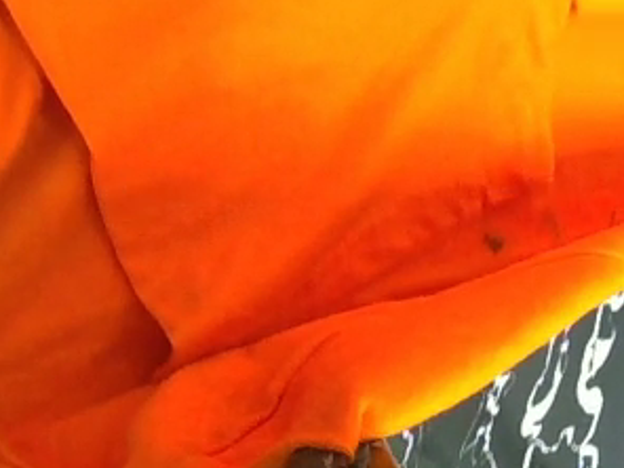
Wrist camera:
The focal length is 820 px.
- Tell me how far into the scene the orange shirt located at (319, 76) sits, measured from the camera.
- 0.229 meters.
